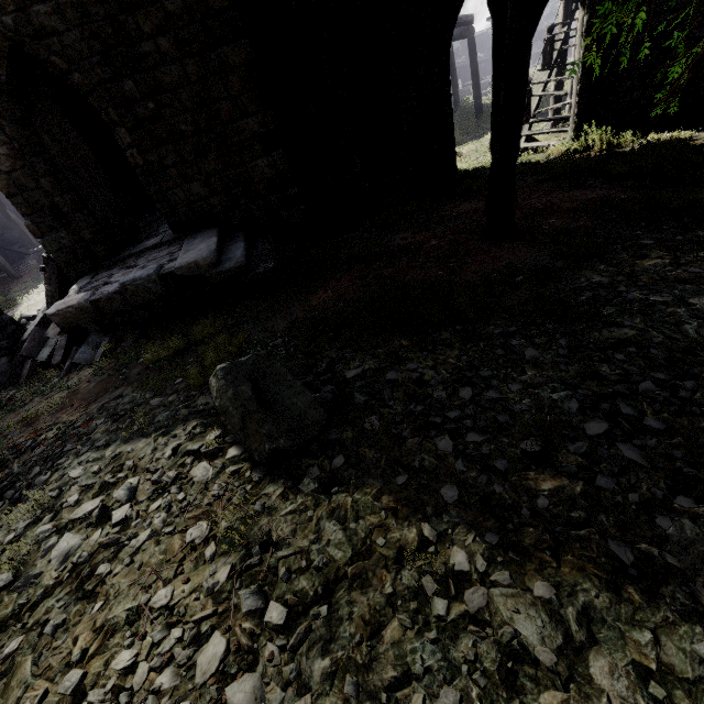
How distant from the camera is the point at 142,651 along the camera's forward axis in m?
2.28

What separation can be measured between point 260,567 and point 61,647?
1.43 meters

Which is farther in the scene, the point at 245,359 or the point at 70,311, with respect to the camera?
the point at 70,311

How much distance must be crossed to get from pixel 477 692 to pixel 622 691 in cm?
66

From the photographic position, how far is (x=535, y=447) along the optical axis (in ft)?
9.22

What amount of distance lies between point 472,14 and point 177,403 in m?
25.0

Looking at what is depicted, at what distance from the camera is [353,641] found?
6.74ft

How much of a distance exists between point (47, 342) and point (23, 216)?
3.08 metres

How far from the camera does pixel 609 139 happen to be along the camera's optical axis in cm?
1015

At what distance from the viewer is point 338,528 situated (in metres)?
2.65

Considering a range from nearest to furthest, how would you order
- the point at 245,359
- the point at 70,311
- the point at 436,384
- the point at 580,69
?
the point at 245,359
the point at 436,384
the point at 70,311
the point at 580,69

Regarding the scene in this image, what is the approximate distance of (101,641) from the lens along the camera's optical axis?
2387 millimetres

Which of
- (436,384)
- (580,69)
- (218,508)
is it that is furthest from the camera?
(580,69)

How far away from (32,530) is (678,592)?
5.11m

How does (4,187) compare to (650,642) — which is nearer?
(650,642)

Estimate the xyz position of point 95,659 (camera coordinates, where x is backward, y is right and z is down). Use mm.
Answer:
(-2307, -1683, 2015)

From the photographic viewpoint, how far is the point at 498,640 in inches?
75.1

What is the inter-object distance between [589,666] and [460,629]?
615mm

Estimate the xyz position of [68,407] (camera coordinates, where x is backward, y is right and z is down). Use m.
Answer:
(-5.40, -4.35, 0.85)

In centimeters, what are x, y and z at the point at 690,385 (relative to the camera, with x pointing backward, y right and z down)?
(-294, 282, 28)

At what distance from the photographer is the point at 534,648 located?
1.85 metres

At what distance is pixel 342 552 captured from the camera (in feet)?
8.18

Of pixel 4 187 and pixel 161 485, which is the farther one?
pixel 4 187
